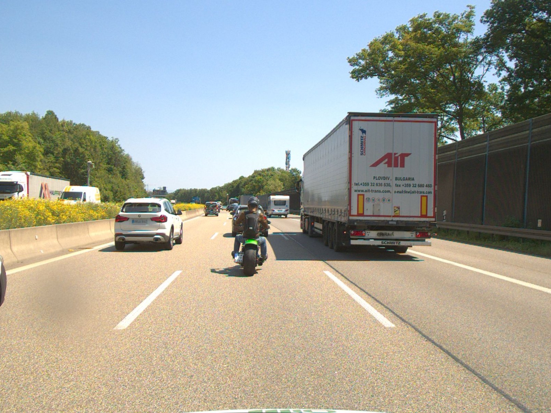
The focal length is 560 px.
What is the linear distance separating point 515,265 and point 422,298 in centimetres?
664

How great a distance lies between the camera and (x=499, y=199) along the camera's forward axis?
25973 mm

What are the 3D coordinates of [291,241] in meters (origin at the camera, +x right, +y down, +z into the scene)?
(0.65, 1.40, 23.17)

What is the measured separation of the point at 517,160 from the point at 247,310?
19933 millimetres

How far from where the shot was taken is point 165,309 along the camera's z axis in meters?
7.95

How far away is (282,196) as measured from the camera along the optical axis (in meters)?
66.1

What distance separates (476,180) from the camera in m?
28.6

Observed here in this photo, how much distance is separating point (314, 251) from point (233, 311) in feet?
35.4

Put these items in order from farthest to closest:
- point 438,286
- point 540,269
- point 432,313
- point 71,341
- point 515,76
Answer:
point 515,76 > point 540,269 > point 438,286 > point 432,313 > point 71,341

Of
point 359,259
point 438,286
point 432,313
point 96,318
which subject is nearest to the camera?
point 96,318

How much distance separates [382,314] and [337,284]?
291 cm

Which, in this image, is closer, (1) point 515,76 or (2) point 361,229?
(2) point 361,229

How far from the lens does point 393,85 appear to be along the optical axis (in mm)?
53222

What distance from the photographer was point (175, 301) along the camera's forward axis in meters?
8.66

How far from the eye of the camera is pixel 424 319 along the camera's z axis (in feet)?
24.9

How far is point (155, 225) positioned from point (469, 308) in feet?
35.9

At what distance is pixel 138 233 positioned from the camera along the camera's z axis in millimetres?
16935

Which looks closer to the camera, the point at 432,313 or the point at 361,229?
the point at 432,313

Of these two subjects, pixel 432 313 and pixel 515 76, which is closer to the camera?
pixel 432 313

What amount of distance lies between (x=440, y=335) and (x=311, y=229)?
20.4 metres

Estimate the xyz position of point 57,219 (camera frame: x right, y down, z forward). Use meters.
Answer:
(-7.31, 0.42, 18.49)

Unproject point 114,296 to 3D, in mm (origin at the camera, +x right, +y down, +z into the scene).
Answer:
(-2652, 1411, 9131)

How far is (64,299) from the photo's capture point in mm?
8876
